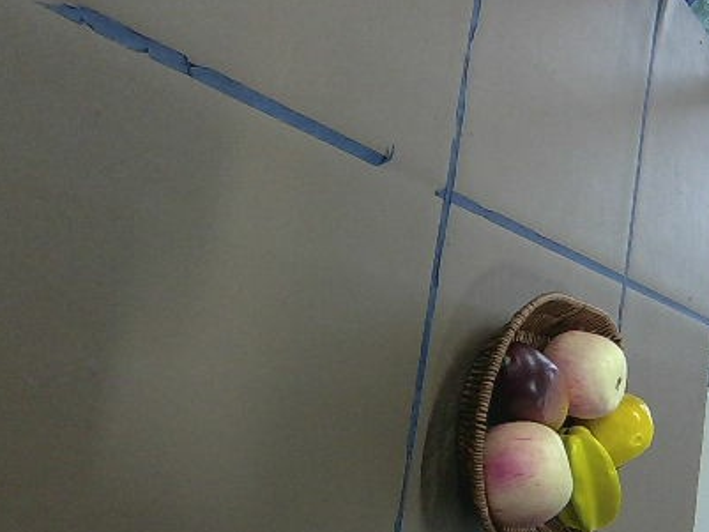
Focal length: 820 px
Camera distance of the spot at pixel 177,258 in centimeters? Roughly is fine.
44 centimeters.
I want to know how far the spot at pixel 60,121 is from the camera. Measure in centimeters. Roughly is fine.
39 centimeters.
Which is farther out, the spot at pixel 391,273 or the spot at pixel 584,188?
The spot at pixel 584,188.
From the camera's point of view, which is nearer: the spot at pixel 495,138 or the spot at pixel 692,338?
The spot at pixel 495,138.
